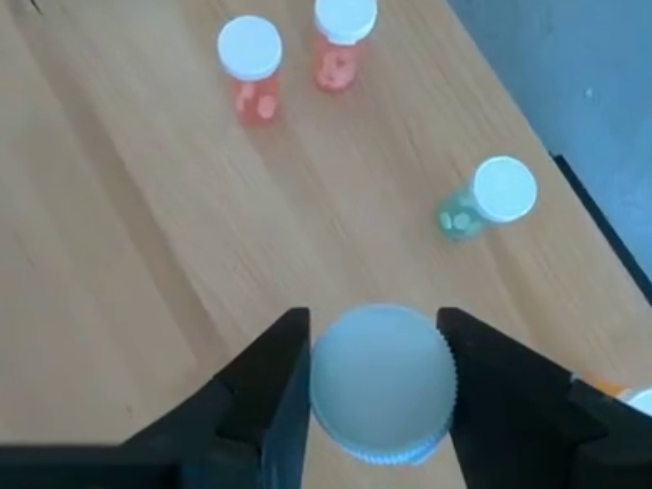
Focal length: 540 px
Estimate the distance that separates the pale-capped greenish medicine bottle located at (384, 386) and the small light-wood shelf located at (32, 266). (Unit: cm) about 38.2cm
Which one is more distant from the lens: the pale-capped greenish medicine bottle located at (384, 386) or point (90, 222)? point (90, 222)
What distance separates point (202, 212) from the camera (cm)? about 27.0cm
Ranking point (212, 27) and the small light-wood shelf located at (32, 266) by distance from the camera, which comes out farther? the small light-wood shelf located at (32, 266)
